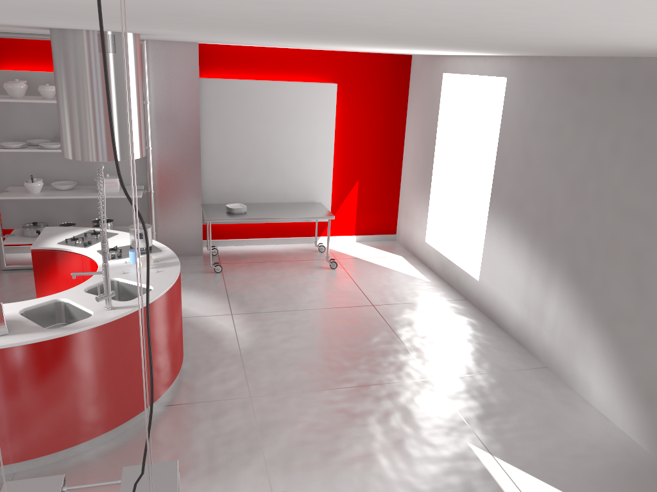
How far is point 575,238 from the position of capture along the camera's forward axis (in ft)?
15.1

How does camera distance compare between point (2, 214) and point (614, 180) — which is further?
point (2, 214)

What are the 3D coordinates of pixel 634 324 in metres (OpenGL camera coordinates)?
(2.16, -0.56, -4.02)

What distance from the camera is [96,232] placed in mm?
5084

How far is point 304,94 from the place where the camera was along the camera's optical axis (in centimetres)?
710

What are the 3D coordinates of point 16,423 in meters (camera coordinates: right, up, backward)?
(-1.83, -1.04, -3.33)

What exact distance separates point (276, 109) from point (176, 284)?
3488mm

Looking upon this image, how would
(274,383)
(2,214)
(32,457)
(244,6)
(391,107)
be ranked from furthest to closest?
(391,107)
(2,214)
(274,383)
(32,457)
(244,6)

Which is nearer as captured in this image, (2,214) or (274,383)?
(274,383)

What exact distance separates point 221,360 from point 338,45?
290 centimetres

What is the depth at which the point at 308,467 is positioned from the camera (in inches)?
143

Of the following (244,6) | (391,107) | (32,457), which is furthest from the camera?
(391,107)

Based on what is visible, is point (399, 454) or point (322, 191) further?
point (322, 191)

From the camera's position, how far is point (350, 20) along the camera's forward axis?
186 cm

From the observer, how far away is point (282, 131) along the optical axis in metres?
7.18

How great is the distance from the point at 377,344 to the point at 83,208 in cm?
401

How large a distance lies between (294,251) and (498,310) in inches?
117

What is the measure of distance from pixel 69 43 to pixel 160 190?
2.97m

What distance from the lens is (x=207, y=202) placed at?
722cm

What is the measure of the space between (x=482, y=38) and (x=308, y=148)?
4924 millimetres

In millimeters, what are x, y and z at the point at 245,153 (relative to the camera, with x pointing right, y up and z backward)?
(-1044, 1165, -7147)

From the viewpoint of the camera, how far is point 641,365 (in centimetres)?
398

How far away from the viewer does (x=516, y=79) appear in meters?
5.30
